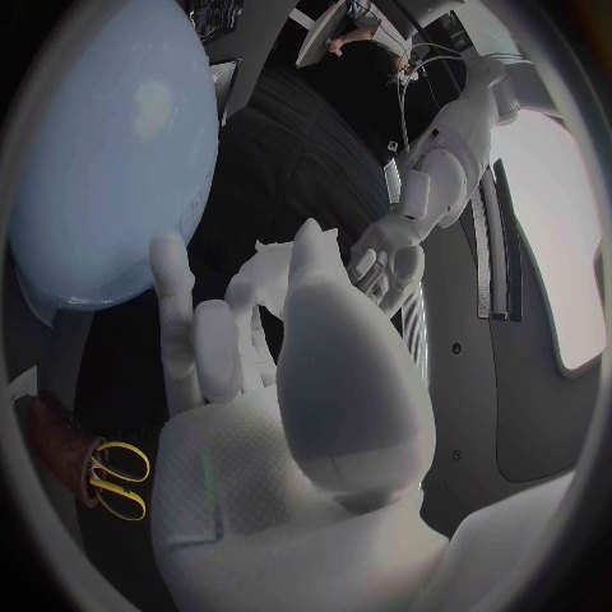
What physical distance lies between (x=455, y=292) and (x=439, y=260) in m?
0.318

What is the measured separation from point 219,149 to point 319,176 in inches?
27.89

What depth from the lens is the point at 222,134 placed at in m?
0.687

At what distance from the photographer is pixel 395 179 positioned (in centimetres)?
201.0

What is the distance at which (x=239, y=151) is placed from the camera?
2.413ft

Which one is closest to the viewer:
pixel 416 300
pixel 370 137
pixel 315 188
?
pixel 315 188

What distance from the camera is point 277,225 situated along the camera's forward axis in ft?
2.620

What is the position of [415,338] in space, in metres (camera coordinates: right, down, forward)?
(1.020, 0.237, 1.337)

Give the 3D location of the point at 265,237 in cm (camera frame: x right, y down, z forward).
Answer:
(-16.1, -24.6, 74.3)

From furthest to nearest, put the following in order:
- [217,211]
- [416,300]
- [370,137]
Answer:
[370,137] > [416,300] > [217,211]

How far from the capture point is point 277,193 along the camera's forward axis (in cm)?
83.6

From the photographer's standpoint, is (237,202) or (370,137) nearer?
(237,202)

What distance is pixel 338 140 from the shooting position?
1.496 m

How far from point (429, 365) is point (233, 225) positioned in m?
1.607

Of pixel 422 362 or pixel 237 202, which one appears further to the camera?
pixel 422 362

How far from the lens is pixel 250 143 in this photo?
792 mm

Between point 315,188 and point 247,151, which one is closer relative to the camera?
point 247,151

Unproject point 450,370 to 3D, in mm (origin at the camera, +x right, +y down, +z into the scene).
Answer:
(1184, 412, 1023)

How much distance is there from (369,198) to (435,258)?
0.824 meters

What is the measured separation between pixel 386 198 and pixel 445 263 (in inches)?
42.72

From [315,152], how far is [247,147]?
628mm

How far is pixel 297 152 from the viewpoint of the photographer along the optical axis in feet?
3.359

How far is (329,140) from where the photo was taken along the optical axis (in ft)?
4.501
